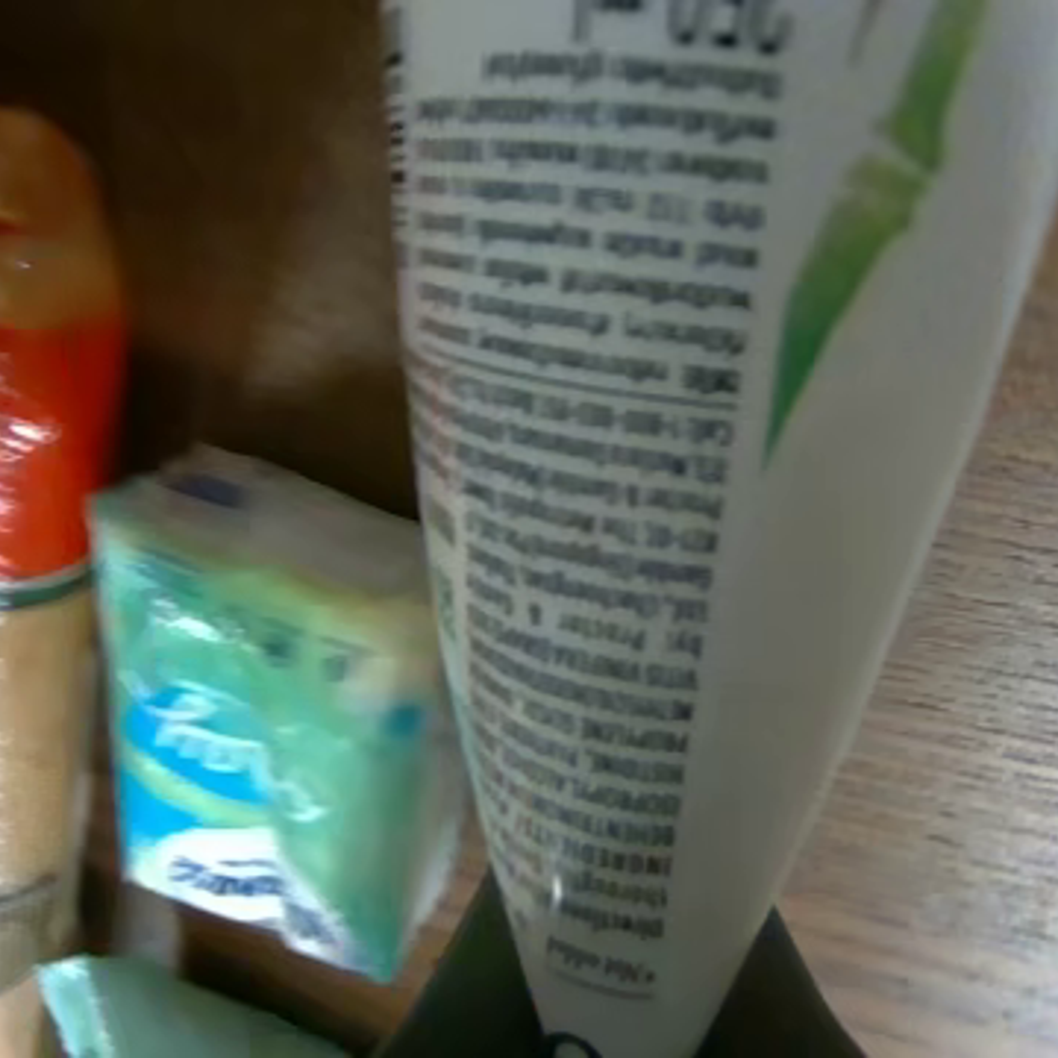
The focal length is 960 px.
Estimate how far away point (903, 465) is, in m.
0.07
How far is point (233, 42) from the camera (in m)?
0.12
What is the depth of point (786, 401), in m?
0.06
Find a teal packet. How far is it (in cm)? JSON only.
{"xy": [289, 768], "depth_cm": 13.1}
